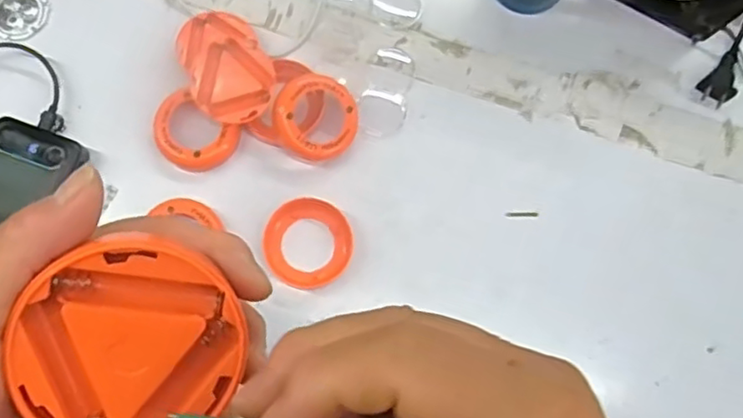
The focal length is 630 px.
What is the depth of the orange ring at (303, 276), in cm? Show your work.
Endpoints: (307, 197), (307, 290)
Real span: about 7.1 cm
Span in the image = 290 - 197 = 93 px
Depth = focal length * real span / span in the image = 630 * 7.1 / 93 = 48.1 cm
